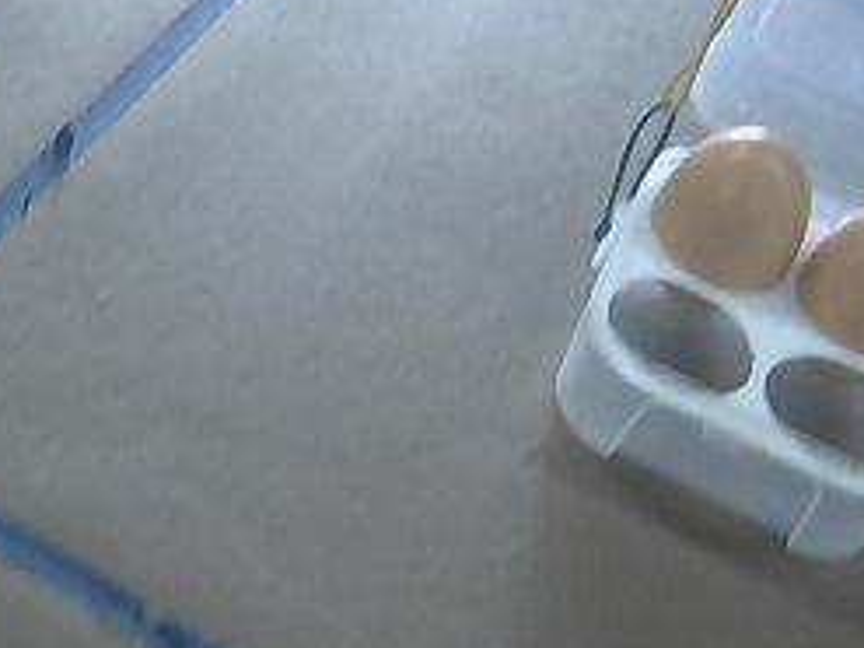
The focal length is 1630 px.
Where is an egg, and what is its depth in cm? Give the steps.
Location: (732, 204)
Edges: (700, 278), (772, 134)
Size in pixels = √((772 - 700)² + (278 - 134)²) = 161 px
Physical size ≈ 4.3 cm
Depth = focal length × physical size / size in pixels = 1630 × 4.3 / 161 = 43.5 cm
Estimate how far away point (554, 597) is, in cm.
42.3
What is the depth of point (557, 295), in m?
0.499
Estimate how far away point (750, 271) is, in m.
0.436
